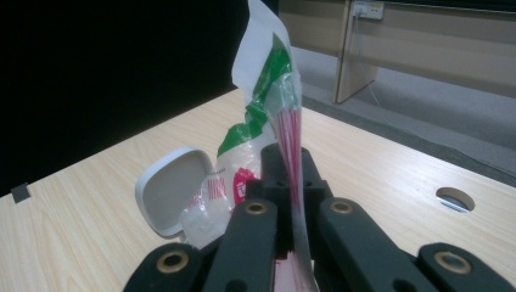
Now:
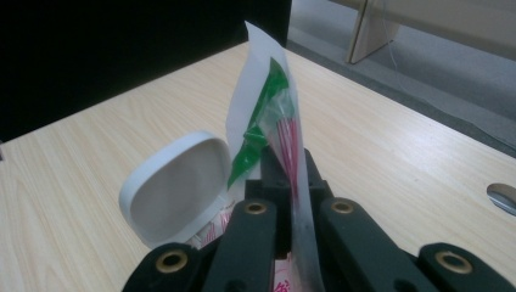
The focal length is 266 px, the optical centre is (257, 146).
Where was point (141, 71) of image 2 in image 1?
[145, 119]
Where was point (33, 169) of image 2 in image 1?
[55, 202]
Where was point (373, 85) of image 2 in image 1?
[359, 121]
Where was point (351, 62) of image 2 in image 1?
[337, 102]
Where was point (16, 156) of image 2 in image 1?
[41, 193]
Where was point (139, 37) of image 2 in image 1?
[143, 91]
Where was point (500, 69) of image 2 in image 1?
[475, 99]
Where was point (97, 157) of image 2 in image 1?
[109, 189]
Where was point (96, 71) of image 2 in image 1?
[107, 121]
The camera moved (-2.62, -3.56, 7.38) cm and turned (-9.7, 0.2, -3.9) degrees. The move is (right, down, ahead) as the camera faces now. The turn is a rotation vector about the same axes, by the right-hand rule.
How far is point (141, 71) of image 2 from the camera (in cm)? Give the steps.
Match in image 1: (145, 119)
Lens distortion: small
With the camera's turn undone = (145, 119) rotated by (9.7, -0.2, 3.9) degrees = (144, 64)
Shift in y = 64 − 71 = -7 px, too small to triangulate
Depth by eye ≈ 63.6 cm
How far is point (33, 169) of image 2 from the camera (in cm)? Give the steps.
Match in image 1: (55, 202)
Lens distortion: small
With the camera's turn undone = (55, 202) rotated by (9.7, -0.2, 3.9) degrees = (55, 143)
Shift in y = 143 − 169 = -26 px
Pixels from centre = 143 − 146 = -3 px
Depth = (focal length × move down − pixels from centre × move ahead) ÷ shift = (266 × (-3.56) − (-3) × 7.38) ÷ (-26) = (-946.96 − (-22.14)) ÷ (-26) = -924.82 ÷ (-26) = 35.6 cm
